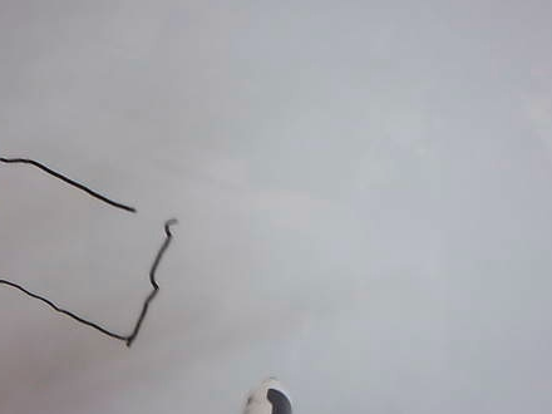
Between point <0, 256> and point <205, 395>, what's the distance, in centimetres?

13.9 cm

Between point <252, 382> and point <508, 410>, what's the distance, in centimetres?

13.1 cm

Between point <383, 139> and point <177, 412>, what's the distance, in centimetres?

20.3 cm

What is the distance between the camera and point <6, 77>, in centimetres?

28.3 cm

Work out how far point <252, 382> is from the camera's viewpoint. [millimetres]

308 mm

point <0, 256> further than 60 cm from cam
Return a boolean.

false

